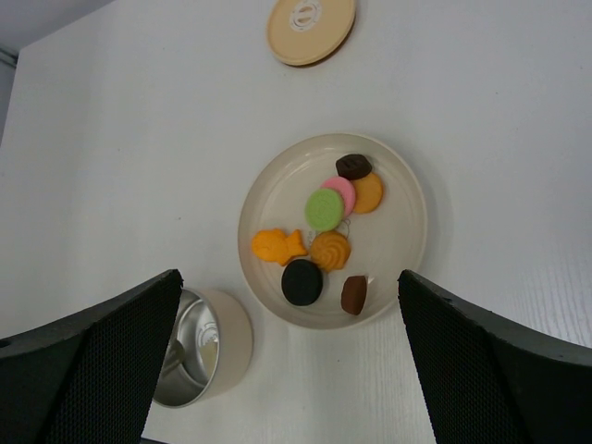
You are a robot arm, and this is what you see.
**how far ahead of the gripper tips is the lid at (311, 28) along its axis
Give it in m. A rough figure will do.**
Close to 0.38 metres.

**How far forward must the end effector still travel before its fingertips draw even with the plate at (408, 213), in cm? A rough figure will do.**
That'd be 15 centimetres.

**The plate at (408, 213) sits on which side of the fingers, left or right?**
Right, that's it.

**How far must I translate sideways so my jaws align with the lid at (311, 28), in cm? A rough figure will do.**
It's 2 centimetres right.

